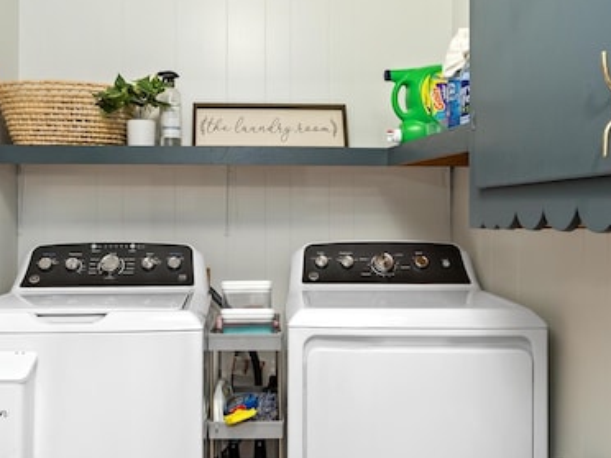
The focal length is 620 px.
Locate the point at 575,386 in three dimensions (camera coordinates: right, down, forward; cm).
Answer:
(61, 36, 143)

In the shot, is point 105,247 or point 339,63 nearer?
point 105,247

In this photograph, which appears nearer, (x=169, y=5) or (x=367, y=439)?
(x=367, y=439)

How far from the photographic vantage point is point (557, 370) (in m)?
1.52

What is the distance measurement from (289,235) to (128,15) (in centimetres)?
93

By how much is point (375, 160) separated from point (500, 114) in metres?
0.84

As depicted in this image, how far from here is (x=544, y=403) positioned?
1424 mm

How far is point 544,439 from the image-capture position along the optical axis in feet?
4.67

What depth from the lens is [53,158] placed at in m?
1.79

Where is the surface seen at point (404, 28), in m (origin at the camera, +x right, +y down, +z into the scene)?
(0.34, -0.70, 2.20)

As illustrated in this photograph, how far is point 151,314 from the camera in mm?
1387

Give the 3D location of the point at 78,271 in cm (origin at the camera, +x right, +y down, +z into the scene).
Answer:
(-66, 12, 178)

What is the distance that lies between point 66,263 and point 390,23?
1.35 m

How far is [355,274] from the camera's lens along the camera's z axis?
1.84 m

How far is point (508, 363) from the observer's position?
1.42m

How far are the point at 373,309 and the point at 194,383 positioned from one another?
44cm

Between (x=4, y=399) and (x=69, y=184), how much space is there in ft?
3.27

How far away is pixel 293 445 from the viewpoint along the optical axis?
142 cm

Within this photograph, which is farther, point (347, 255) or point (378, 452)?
point (347, 255)

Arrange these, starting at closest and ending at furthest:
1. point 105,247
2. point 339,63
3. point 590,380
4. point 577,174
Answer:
point 577,174, point 590,380, point 105,247, point 339,63

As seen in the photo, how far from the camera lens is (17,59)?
2.07 m

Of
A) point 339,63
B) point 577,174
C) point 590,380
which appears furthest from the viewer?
point 339,63

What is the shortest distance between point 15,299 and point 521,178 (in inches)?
52.1
